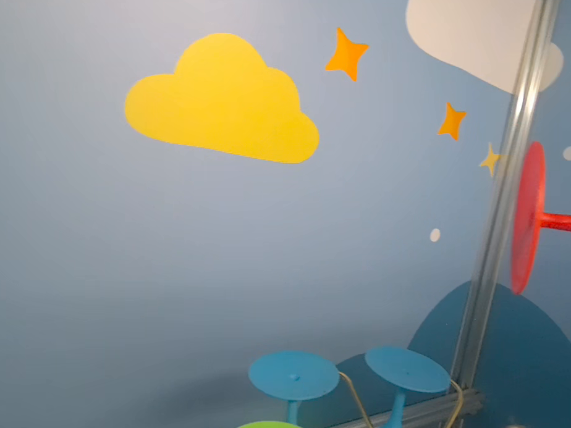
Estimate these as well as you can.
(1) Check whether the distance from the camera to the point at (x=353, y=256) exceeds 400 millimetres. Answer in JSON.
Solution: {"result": true}
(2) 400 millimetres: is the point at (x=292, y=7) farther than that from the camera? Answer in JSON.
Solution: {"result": true}
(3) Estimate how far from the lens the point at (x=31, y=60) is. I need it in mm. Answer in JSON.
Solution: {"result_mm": 394}
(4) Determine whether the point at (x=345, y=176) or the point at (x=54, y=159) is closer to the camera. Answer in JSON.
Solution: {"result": "point at (x=54, y=159)"}
